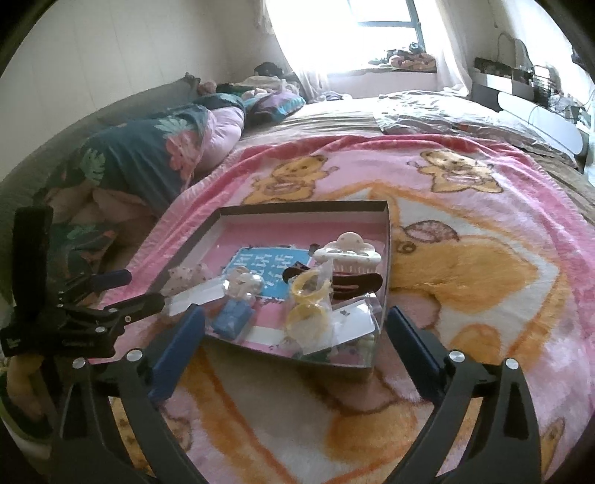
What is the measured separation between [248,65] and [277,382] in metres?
3.024

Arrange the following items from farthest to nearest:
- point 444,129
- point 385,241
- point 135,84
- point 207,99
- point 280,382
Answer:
1. point 135,84
2. point 207,99
3. point 444,129
4. point 385,241
5. point 280,382

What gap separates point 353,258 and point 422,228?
0.130 metres

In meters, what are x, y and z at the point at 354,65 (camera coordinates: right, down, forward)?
(0.713, -2.138, 2.038)

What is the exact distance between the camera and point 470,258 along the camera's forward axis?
0.223m

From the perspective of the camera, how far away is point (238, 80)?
219.5 cm

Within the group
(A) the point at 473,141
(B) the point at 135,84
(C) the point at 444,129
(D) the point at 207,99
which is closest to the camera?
(A) the point at 473,141

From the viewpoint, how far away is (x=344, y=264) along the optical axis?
247 millimetres

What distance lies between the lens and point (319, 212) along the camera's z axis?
34.1 cm

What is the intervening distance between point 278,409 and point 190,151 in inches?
23.61

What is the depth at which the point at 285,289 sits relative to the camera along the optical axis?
268 millimetres

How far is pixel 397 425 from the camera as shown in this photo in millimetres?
127

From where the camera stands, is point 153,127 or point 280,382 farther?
point 153,127

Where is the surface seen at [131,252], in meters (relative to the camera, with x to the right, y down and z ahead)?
(-0.435, 0.022, 0.492)

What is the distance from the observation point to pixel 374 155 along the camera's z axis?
49.3cm

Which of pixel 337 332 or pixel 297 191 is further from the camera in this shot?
pixel 297 191

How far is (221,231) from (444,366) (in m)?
0.403

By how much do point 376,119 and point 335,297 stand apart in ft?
2.653

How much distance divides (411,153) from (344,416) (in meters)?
0.531

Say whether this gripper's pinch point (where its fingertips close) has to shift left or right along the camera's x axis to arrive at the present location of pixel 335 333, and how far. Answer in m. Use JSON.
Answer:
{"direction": "right", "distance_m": 0.032}

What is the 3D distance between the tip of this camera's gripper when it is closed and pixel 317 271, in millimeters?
82

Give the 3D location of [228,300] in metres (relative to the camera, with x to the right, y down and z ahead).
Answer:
(-0.076, 0.064, 0.249)

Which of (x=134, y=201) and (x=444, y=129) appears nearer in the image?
(x=134, y=201)

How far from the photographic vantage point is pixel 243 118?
3.296 ft

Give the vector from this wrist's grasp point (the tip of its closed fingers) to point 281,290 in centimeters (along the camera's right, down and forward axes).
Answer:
(-1.8, 1.8, 13.8)

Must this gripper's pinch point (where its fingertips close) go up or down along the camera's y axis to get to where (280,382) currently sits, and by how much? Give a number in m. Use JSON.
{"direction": "down", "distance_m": 0.092}

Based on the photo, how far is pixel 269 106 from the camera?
1105mm
